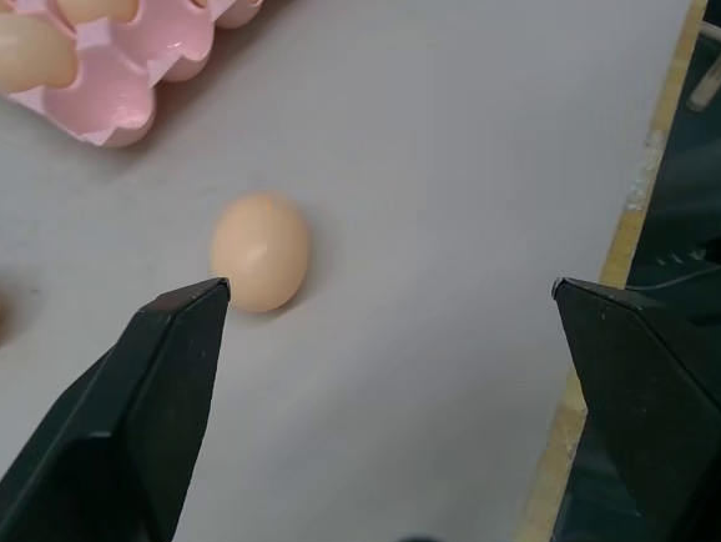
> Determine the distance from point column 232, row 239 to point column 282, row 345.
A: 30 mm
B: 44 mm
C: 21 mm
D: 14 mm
B
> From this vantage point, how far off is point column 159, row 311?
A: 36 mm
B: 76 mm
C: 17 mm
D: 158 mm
B
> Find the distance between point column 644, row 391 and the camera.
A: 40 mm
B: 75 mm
B
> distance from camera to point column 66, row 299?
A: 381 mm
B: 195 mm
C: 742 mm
B
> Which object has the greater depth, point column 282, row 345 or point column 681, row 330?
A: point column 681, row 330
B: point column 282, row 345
B
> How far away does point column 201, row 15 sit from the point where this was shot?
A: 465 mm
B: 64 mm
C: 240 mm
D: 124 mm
C
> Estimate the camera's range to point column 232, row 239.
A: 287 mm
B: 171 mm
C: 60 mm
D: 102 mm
B
